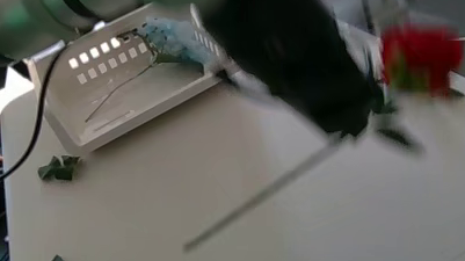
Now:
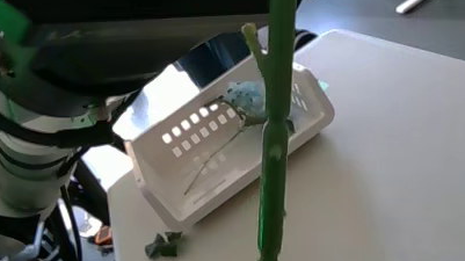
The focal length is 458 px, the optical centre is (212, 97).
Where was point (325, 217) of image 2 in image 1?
[223, 156]
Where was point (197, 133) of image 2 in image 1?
[105, 63]
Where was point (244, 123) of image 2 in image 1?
[155, 59]
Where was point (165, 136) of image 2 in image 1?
[71, 61]
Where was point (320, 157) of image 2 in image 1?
[226, 101]
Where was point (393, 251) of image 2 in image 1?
[281, 190]
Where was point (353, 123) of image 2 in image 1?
hidden
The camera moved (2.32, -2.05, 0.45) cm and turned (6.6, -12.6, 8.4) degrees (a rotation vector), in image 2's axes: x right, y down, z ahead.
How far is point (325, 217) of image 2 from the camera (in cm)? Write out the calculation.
In image 1: (223, 156)
Lens distortion: small
Without the rotation = (223, 156) rotated by (-6.6, 12.6, -8.4) degrees = (340, 204)
Shift in x = 340 - 325 = 15 px
Pixels from centre = 340 - 212 = 128 px
Depth = (focal length * move right - pixels from centre * move ahead) / shift = (458 * 2.32 - 128 * 0.45) / 15 = (1062.56 - 57.6) / 15 = 1004.96 / 15 = 67.0 cm
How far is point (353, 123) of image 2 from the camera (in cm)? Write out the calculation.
In image 1: hidden, so can't triangulate
Depth by eye ~ 82.4 cm
